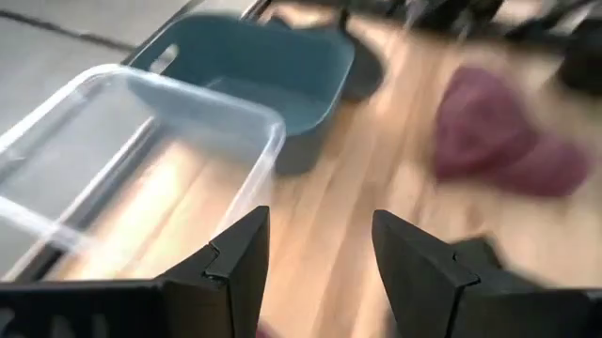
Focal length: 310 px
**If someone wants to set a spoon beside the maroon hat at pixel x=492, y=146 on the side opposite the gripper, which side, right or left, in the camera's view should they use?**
Right

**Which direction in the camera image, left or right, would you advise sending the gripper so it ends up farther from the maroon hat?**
Left

